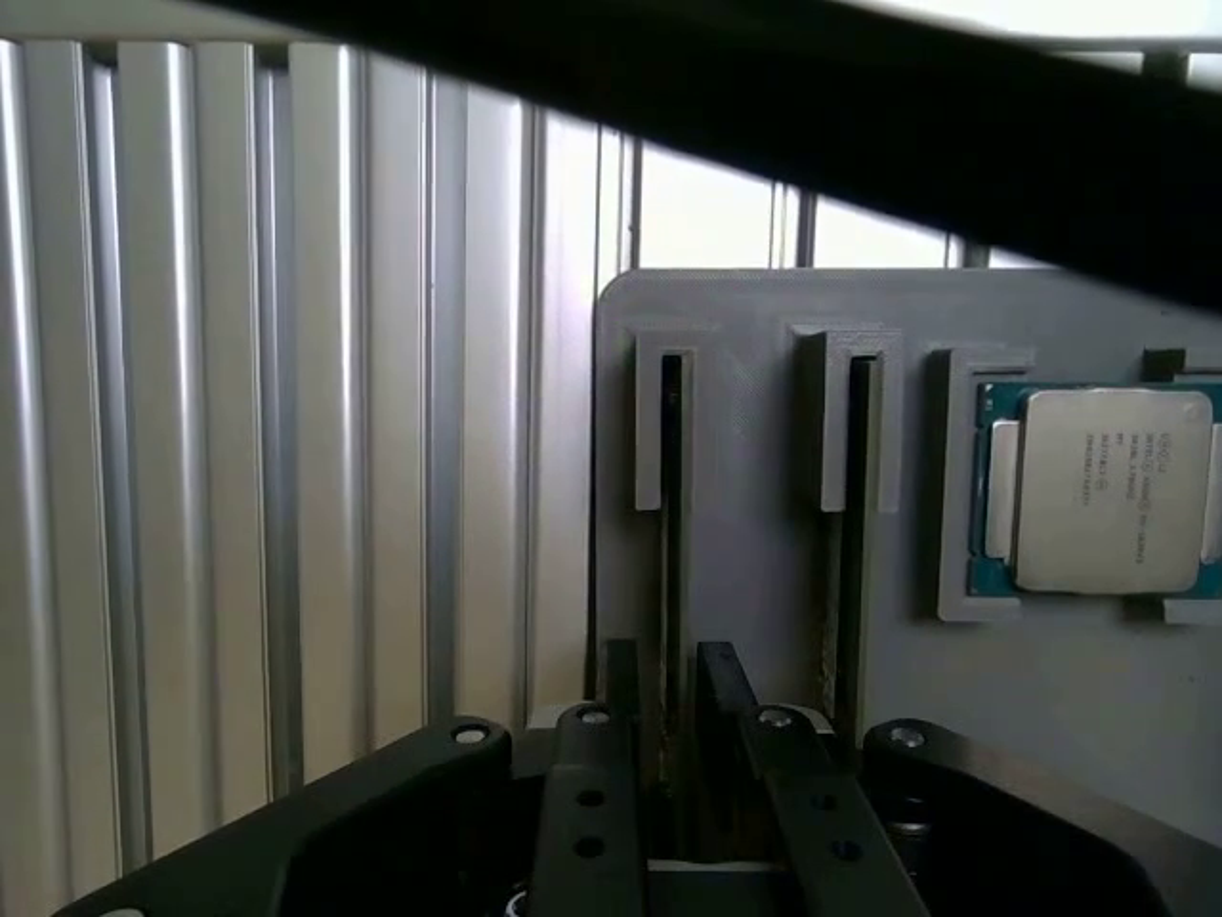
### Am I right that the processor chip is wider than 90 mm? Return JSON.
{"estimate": false}

